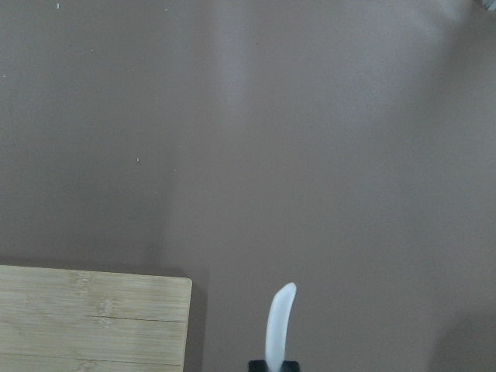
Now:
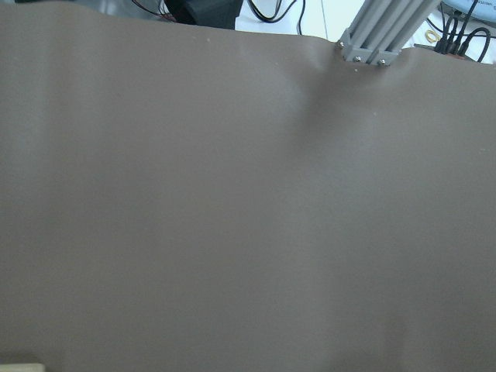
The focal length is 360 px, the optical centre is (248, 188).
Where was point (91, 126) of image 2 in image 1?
[230, 68]
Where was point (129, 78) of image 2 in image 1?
[264, 23]
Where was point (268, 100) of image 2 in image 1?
[402, 46]
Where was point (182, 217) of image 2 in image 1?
[318, 157]
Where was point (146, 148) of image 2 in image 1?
[281, 90]
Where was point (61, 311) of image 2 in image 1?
[209, 235]
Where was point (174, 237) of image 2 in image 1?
[311, 176]
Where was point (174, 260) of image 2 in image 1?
[311, 198]
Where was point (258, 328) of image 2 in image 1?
[395, 270]
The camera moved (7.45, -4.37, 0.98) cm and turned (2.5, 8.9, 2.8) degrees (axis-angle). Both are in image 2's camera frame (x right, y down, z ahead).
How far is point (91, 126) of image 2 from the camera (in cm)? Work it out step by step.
Same point in image 1: (230, 68)
Lens distortion: small
Without the rotation = (230, 68) rotated by (-2.5, -8.9, -2.8) degrees = (168, 85)
Parallax in x = 168 - 91 = 77 px
Pixels from centre = 168 - 248 = -80 px
Depth = (focal length · move right - pixels from centre · move ahead) / parallax = (360 · 7.45 - (-80) · 0.98) / 77 = (2682 - (-78.4)) / 77 = 2760.4 / 77 = 35.8 cm
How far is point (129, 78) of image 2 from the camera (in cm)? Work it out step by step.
Same point in image 1: (264, 23)
Lens distortion: small
Without the rotation = (264, 23) rotated by (-2.5, -8.9, -2.8) degrees = (201, 41)
Parallax in x = 201 - 129 = 72 px
Pixels from centre = 201 - 248 = -47 px
Depth = (focal length · move right - pixels from centre · move ahead) / parallax = (360 · 7.45 - (-47) · 0.98) / 72 = (2682 - (-46.06)) / 72 = 2728.06 / 72 = 37.9 cm
